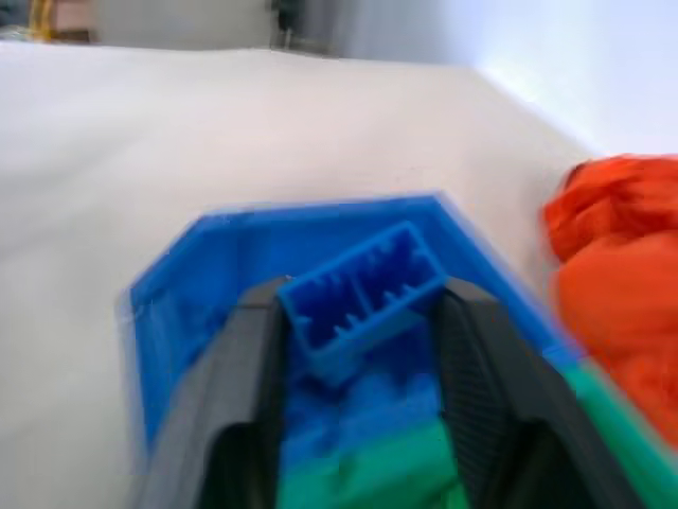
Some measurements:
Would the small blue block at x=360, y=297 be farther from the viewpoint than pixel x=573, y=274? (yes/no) No.
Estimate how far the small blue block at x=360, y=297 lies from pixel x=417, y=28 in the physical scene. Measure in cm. About 91.9 centimeters.
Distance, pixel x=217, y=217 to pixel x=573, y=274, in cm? About 24.2 centimeters.
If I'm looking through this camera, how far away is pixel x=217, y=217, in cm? About 19.5 centimeters.
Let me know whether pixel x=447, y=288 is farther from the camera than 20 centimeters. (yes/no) No.
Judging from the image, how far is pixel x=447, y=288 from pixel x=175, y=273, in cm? About 14.5 centimeters.
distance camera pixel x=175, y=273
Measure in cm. About 19.4 centimeters.
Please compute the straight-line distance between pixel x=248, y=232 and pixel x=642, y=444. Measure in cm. About 18.5 centimeters.
